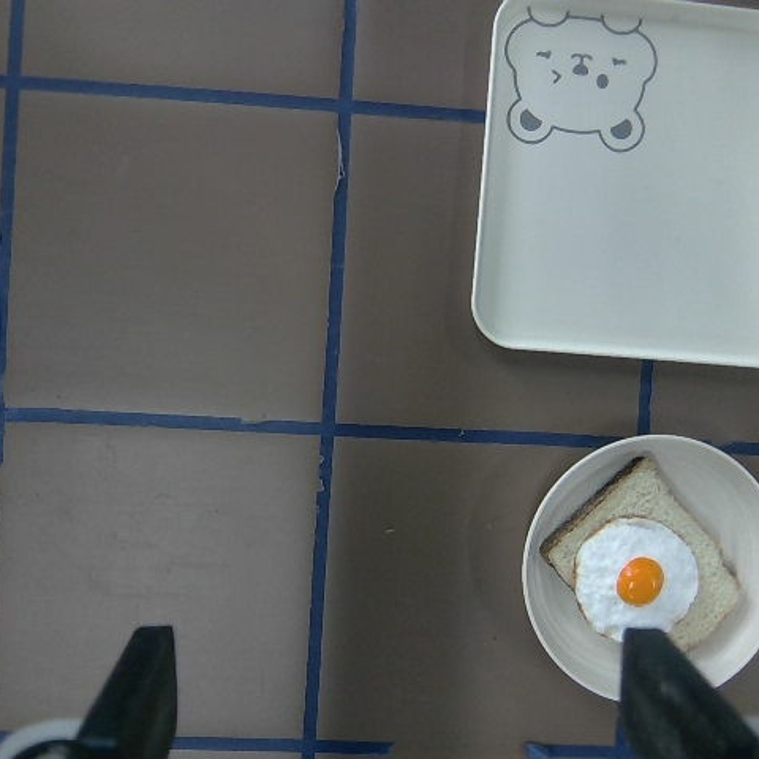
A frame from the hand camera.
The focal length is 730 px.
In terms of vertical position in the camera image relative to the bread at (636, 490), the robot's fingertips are further down.
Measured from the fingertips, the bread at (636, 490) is 17 in away.
